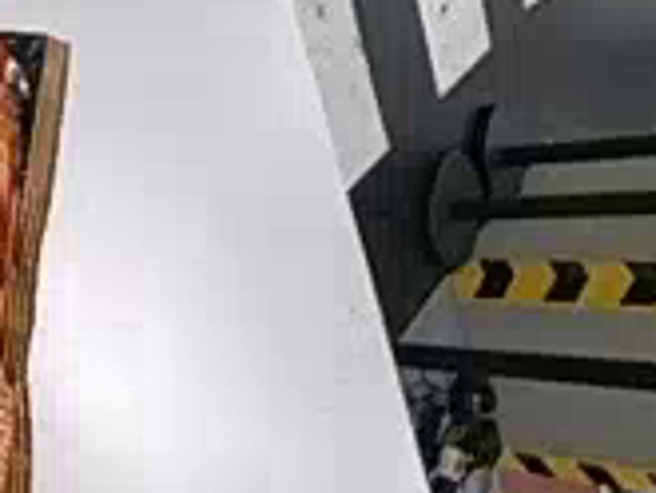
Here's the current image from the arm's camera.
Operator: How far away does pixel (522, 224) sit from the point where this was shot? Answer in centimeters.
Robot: That's 260.3 centimeters.
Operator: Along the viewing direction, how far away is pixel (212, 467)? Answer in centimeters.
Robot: Roughly 46.2 centimeters.
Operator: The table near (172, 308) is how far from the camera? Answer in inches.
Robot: Its depth is about 17.1 inches.
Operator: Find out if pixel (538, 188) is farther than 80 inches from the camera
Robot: Yes.
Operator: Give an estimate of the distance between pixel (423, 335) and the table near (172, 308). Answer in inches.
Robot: About 80.2 inches apart.
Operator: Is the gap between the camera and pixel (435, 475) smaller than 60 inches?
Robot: No.
